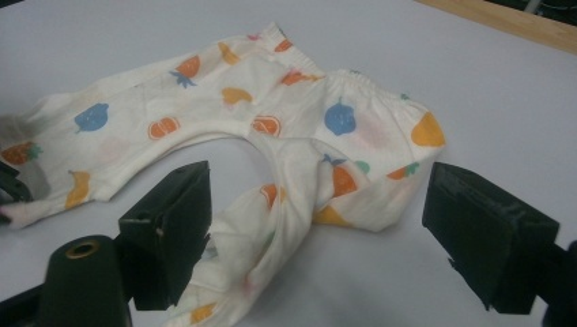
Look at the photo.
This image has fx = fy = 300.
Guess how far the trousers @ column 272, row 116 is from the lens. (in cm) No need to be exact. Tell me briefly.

The distance between the lens and the trousers @ column 272, row 116 is 25 centimeters.

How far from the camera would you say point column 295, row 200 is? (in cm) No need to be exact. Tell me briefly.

The depth of point column 295, row 200 is 17 centimeters.

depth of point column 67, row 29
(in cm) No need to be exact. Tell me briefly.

Measured from the camera, point column 67, row 29 is 37 centimeters away.

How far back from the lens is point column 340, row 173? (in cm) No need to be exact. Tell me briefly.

The range from the camera to point column 340, row 173 is 18 centimeters.

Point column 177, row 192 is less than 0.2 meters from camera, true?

Yes.

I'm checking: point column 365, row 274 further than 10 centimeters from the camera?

Yes.

